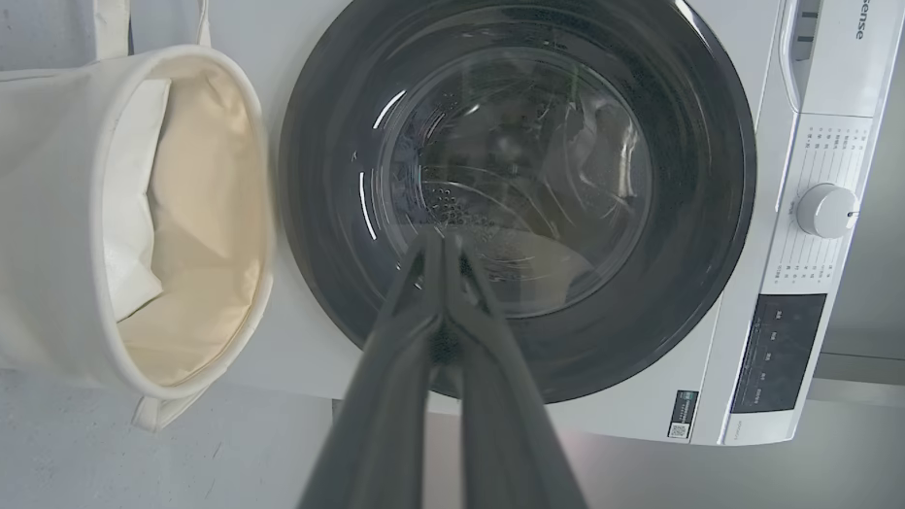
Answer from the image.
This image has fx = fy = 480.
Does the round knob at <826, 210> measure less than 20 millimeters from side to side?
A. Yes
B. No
B
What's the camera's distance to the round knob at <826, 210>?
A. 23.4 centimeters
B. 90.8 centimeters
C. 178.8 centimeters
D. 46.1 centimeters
D
